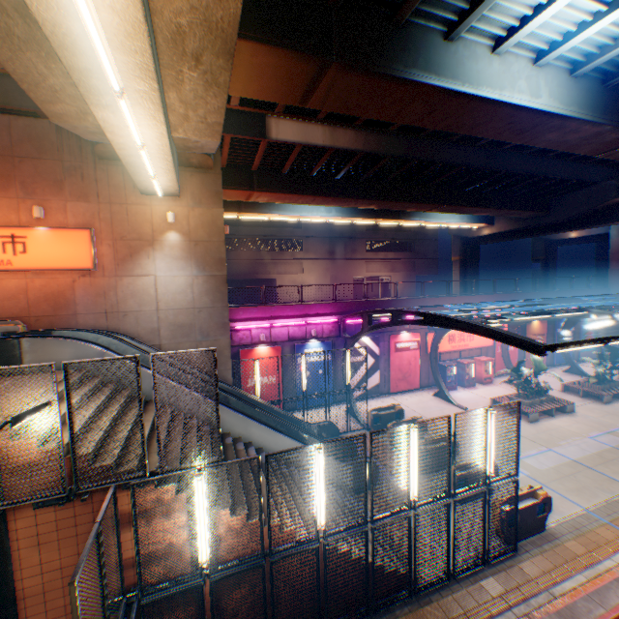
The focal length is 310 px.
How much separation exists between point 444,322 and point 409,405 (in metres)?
11.2

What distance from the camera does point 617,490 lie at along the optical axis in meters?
12.2

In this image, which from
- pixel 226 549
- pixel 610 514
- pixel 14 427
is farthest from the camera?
pixel 610 514

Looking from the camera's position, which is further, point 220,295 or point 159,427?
point 220,295

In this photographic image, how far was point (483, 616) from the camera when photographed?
7.80 meters

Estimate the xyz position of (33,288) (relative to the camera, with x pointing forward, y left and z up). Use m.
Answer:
(12.06, 10.76, 0.81)

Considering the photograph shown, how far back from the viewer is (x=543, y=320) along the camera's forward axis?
2798 cm

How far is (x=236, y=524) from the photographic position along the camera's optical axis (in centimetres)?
654

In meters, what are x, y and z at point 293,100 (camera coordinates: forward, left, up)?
(9.08, 0.47, 6.14)

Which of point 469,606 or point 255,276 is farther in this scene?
point 255,276

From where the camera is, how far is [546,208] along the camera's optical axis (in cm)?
2633

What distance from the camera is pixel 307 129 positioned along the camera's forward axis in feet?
50.4

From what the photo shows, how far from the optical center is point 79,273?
1253 centimetres

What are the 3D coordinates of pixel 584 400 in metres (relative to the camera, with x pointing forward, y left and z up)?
(21.00, -18.67, -6.20)

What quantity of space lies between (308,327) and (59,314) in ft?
42.1

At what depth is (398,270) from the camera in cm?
4728

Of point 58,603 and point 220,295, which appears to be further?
point 220,295

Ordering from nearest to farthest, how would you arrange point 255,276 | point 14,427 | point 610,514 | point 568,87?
point 14,427, point 568,87, point 610,514, point 255,276

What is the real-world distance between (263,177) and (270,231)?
867 inches

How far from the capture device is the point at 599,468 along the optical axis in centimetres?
1362

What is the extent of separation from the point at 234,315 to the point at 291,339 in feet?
13.1

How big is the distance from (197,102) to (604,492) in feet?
63.5

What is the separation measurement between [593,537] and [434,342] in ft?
43.5
